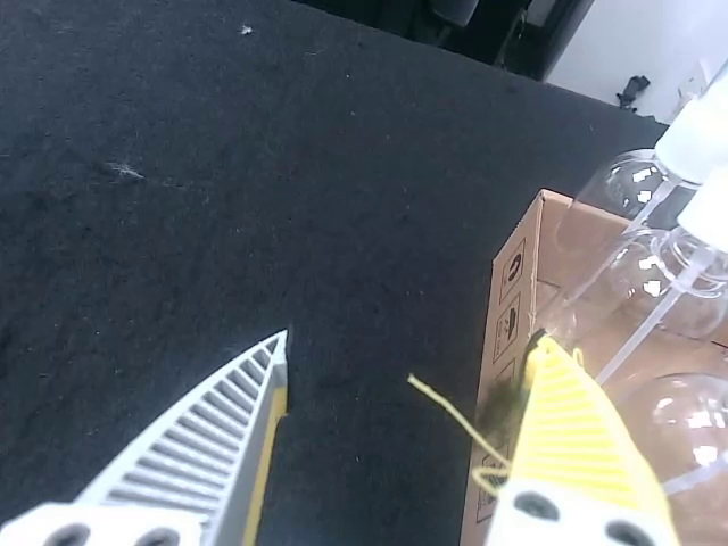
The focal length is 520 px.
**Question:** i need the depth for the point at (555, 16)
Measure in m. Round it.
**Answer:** 1.36 meters

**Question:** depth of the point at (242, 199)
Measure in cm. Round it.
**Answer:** 25 centimeters

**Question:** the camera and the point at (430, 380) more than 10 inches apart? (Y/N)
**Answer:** N

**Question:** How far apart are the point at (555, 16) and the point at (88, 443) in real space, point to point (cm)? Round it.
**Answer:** 151 centimeters

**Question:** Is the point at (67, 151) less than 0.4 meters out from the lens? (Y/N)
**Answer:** Y

